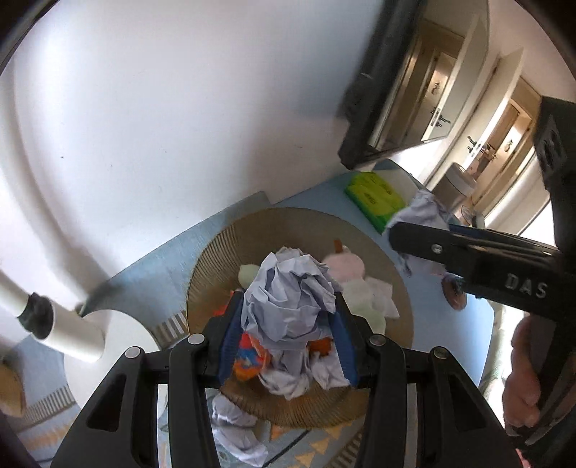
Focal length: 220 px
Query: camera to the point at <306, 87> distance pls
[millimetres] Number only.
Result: 223
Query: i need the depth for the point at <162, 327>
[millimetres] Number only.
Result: 221
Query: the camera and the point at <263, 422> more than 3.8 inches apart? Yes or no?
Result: Yes.
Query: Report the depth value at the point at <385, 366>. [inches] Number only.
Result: 2.3
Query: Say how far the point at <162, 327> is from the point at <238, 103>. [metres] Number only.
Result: 0.264
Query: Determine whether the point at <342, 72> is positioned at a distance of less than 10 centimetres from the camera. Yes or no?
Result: No.
